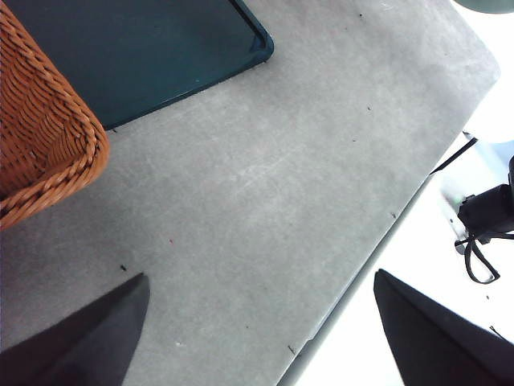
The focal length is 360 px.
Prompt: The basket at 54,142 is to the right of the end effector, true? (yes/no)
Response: No

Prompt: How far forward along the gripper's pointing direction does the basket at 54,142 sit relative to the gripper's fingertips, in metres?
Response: 0.155 m

